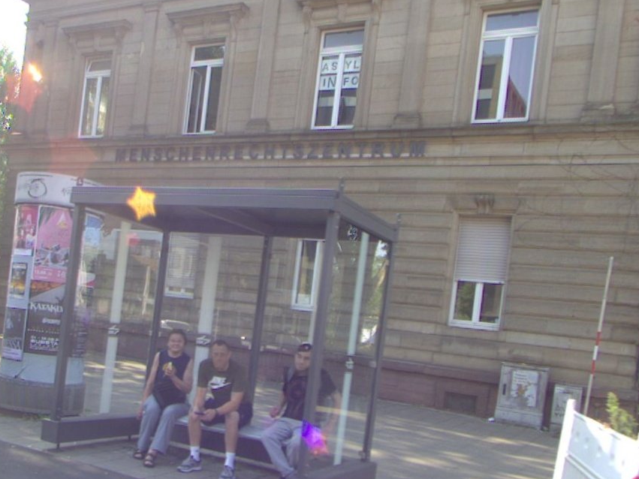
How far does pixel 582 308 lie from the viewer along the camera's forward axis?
1410 cm

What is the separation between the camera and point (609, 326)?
13902 millimetres

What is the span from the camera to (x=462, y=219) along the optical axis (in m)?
15.5

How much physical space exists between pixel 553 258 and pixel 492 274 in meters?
1.18

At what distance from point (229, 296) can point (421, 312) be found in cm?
440

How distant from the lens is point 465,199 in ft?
50.0

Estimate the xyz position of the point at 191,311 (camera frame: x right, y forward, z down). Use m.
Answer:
(-3.02, 17.25, 1.61)

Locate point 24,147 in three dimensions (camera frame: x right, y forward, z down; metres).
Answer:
(-8.14, 19.95, -2.50)

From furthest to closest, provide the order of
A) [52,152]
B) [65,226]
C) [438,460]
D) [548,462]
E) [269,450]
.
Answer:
[52,152] > [548,462] > [438,460] > [65,226] > [269,450]

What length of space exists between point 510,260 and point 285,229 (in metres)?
8.14

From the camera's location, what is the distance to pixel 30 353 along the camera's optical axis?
8.19 metres

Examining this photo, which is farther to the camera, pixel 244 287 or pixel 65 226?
pixel 244 287

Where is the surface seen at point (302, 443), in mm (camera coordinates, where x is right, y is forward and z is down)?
(-134, 6294, 1683)

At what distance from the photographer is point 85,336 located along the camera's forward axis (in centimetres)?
859

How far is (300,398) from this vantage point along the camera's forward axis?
671 centimetres

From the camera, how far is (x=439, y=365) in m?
14.9

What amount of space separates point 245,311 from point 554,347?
21.0 feet

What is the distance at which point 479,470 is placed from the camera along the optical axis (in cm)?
892

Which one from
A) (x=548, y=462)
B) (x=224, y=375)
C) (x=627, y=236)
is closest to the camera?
(x=224, y=375)

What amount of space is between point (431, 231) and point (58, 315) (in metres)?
8.80

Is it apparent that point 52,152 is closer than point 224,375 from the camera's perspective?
No

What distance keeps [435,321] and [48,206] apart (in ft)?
28.8

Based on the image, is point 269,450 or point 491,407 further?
point 491,407
